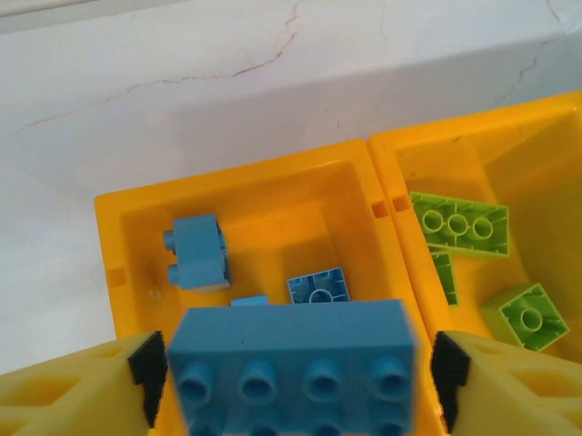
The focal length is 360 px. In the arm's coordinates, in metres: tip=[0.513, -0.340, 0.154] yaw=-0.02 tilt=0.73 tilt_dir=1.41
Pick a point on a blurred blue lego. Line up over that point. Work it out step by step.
Blurred blue lego: at (291, 345)
Going straight down, the gripper lands at: (297, 350)
Offset right in the image ~ -0.003 m
Offset up in the image ~ 0.002 m
Image right, in the arm's axes = (cos(yaw), sin(yaw)) = (cos(-0.02), sin(-0.02)) = (1.000, -0.020)
Image up, in the arm's axes = (-sin(yaw), cos(yaw)) = (0.020, 1.000)
Move = offset right * image right + offset up * image up = -0.003 * (1.000, -0.020) + 0.002 * (0.020, 1.000) = (-0.003, 0.002) m
New position = tip + move = (0.513, -0.340) + (-0.003, 0.002) = (0.510, -0.338) m
Length of the move = sqrt((-0.003)**2 + 0.002**2) = 0.004 m
Lined up already (within 0.02 m)? 0.004 < 0.02, so yes
